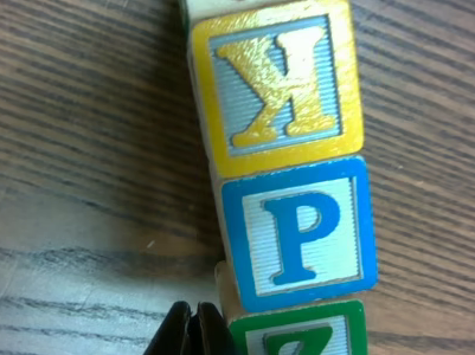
the green block near (302, 344) L-R distance from jaws: right 2.6 cm
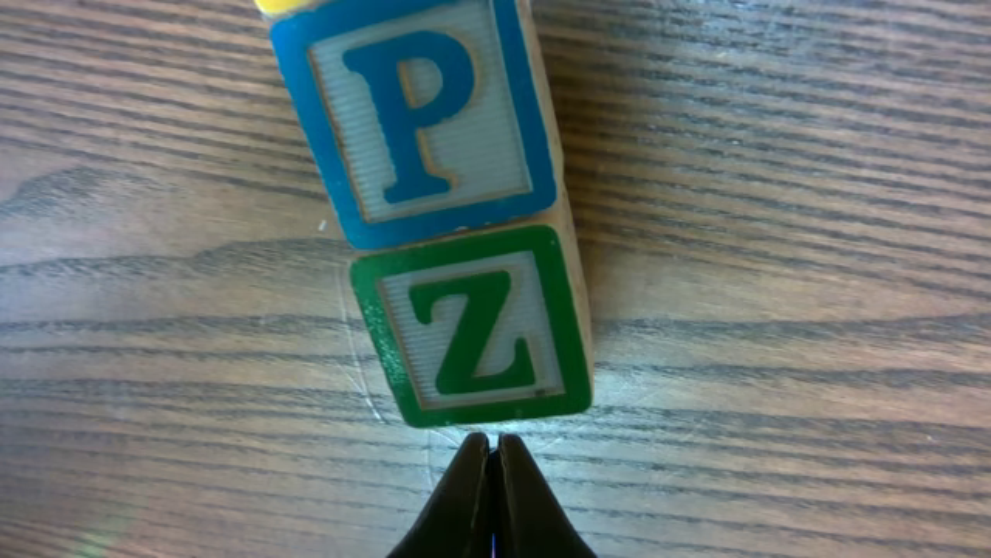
the green block near (466, 299) L-R distance from jaws: left 0.3 cm
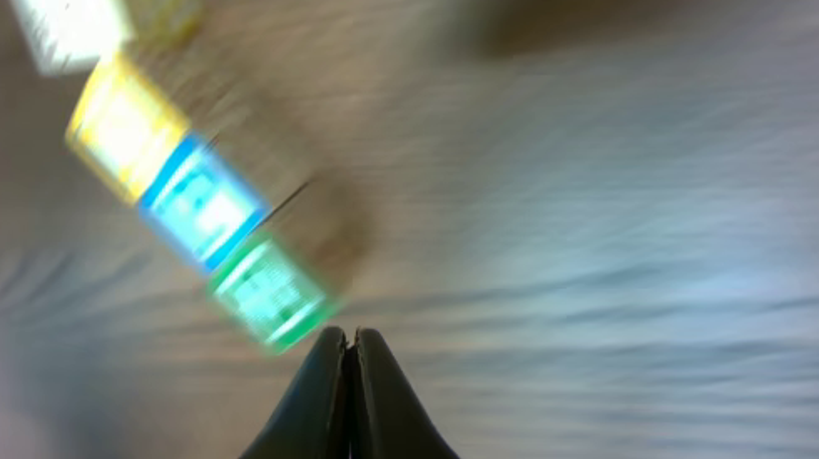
the green block near (261, 286) L-R distance from jaws: left 2.4 cm
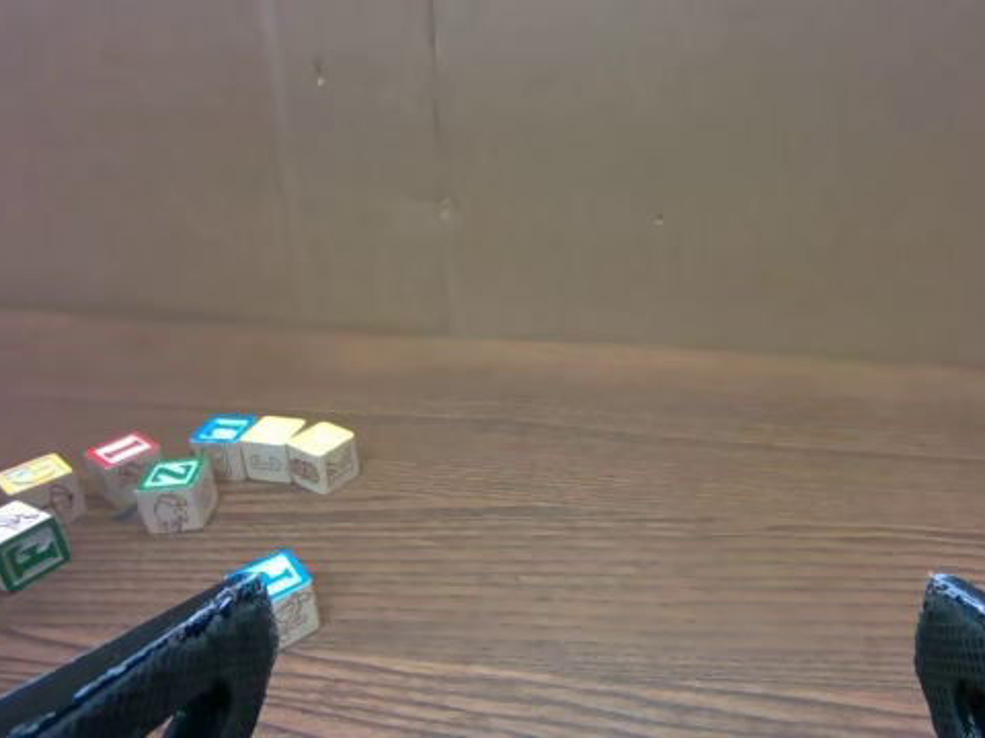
the yellow block near (33, 472) L-R distance from jaws: left 31.6 cm
